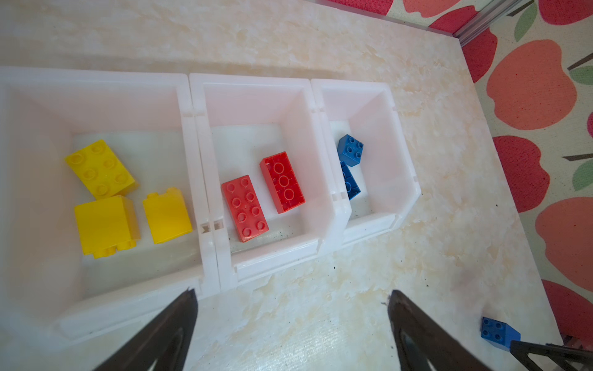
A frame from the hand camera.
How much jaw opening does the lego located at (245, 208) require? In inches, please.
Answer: 1.2 in
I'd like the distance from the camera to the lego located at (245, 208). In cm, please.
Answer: 22.7 cm
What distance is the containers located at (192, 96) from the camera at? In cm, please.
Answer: 17.5 cm
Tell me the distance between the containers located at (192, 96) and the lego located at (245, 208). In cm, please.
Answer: 11.3 cm
